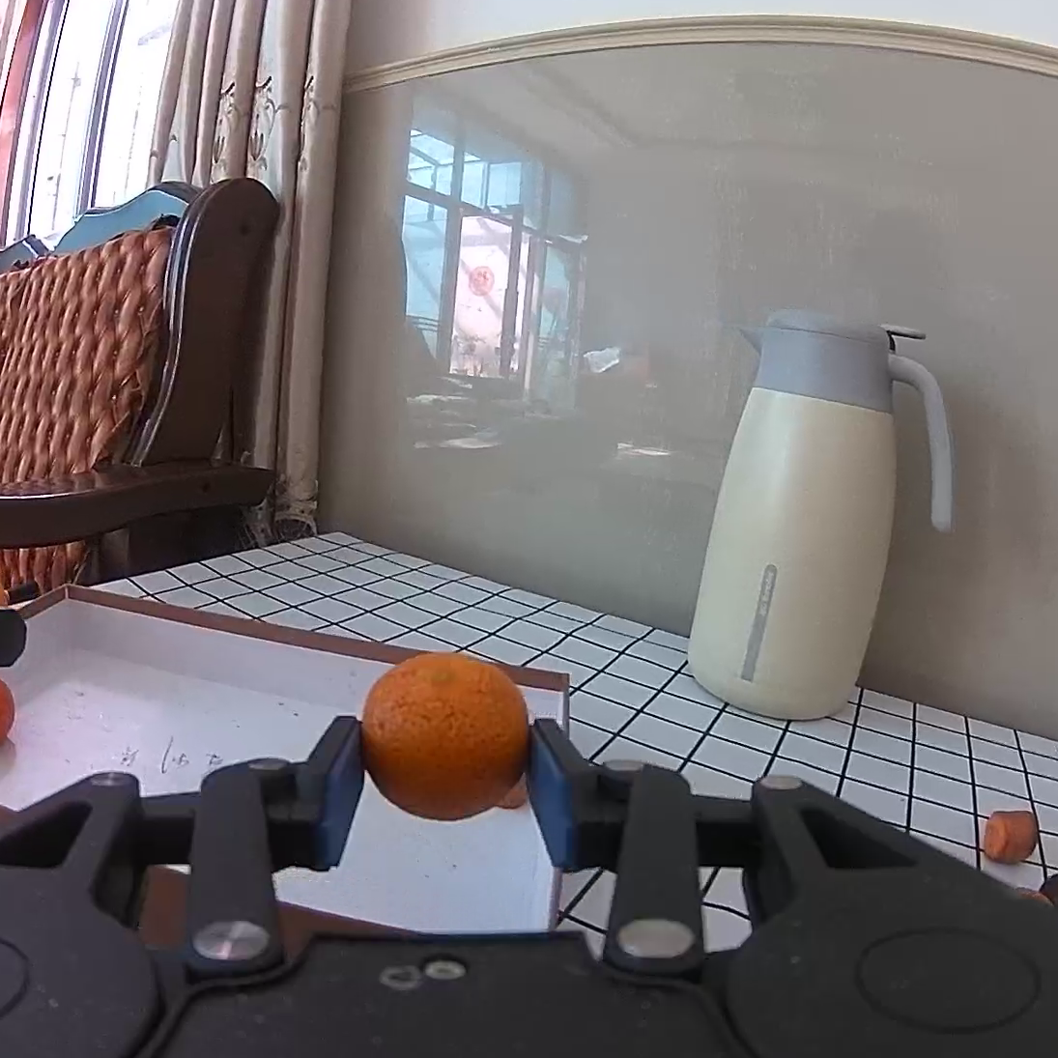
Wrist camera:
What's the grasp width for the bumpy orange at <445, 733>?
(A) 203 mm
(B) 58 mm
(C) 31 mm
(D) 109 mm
C
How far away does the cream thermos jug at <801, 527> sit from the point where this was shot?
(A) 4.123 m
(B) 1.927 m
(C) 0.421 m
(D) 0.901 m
C
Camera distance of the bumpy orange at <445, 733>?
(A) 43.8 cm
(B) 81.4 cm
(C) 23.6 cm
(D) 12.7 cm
D
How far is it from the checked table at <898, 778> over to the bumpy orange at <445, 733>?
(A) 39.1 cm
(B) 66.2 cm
A
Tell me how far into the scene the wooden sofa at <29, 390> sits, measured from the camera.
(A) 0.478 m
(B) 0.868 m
B
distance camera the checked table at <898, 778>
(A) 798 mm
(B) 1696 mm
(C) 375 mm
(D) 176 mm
C
